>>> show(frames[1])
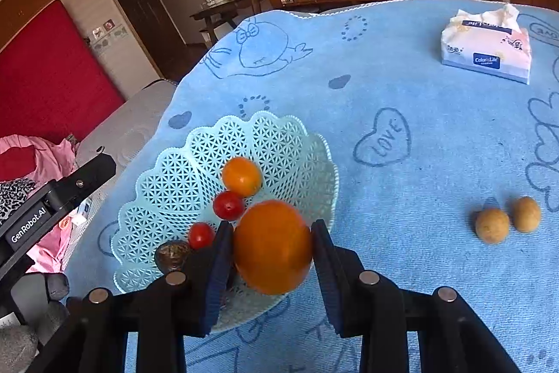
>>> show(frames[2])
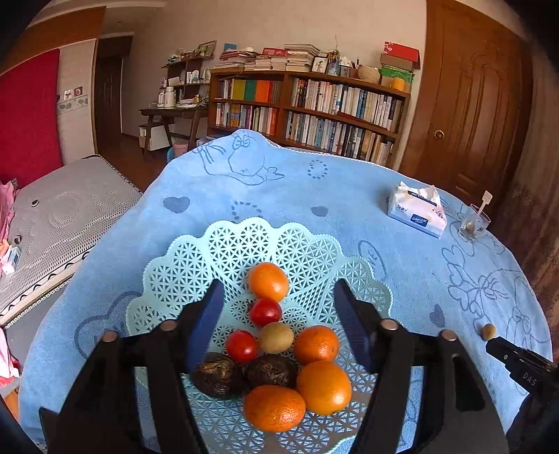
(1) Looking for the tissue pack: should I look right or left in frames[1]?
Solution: right
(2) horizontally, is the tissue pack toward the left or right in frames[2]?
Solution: right
